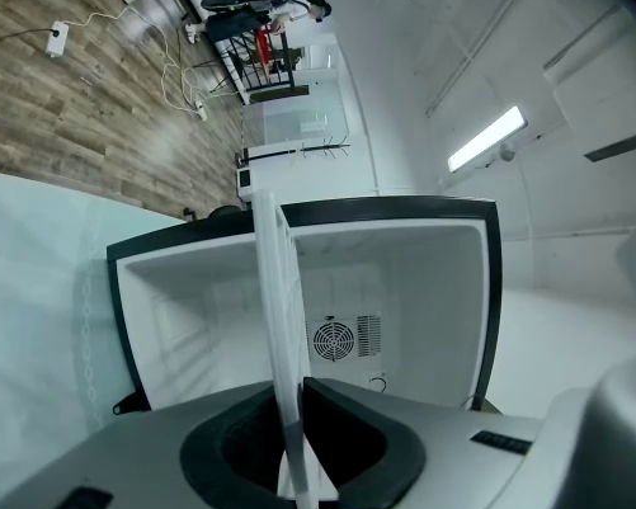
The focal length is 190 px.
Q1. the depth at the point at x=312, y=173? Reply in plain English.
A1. From where the picture was taken, the point at x=312, y=173 is about 113 in away.

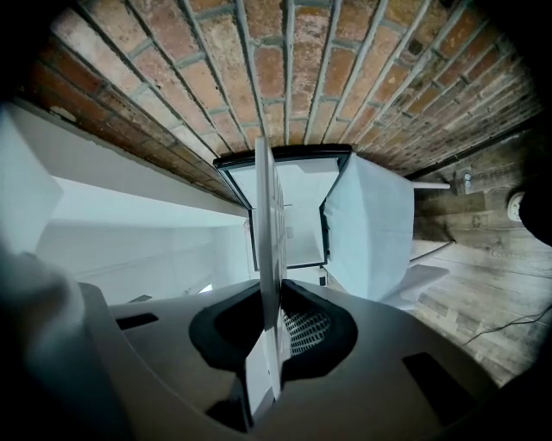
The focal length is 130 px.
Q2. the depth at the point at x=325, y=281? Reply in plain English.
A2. From where the picture was taken, the point at x=325, y=281 is about 128 in away.

